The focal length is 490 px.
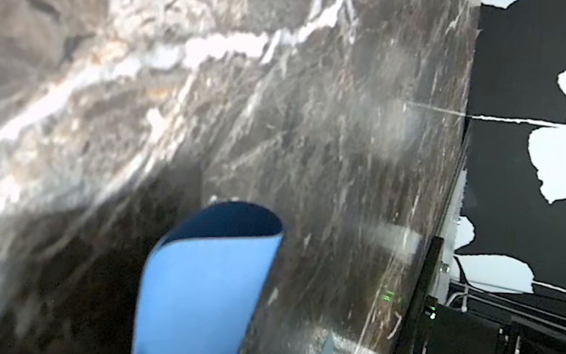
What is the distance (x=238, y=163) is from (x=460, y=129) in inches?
22.09

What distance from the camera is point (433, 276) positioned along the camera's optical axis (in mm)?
561

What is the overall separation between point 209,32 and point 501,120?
27.85 inches

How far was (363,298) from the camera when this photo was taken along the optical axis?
0.320 metres

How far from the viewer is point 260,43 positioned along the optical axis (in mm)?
126

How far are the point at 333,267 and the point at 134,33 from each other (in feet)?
0.577

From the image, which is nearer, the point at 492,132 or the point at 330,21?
the point at 330,21

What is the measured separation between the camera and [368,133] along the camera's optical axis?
251 mm

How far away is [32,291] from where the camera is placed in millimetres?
71

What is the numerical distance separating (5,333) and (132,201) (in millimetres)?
31

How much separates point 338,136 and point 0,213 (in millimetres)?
156

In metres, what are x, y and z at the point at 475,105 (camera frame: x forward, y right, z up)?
(0.747, 0.239, 0.093)

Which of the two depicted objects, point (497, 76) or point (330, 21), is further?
point (497, 76)

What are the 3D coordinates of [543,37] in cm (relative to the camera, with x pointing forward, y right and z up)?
(67.4, 28.7, 15.7)

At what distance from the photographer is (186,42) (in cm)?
9.6

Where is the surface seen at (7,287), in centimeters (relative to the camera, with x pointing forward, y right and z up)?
(6.6, -4.0, -1.6)

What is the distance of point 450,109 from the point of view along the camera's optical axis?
52.5 cm

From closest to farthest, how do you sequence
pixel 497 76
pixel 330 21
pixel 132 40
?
pixel 132 40, pixel 330 21, pixel 497 76

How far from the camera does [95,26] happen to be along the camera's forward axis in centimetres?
7.1

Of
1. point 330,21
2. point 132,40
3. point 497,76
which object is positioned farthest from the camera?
point 497,76

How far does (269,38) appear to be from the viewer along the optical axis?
0.130m

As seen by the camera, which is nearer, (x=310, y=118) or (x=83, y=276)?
(x=83, y=276)

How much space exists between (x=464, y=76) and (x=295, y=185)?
1.447 ft
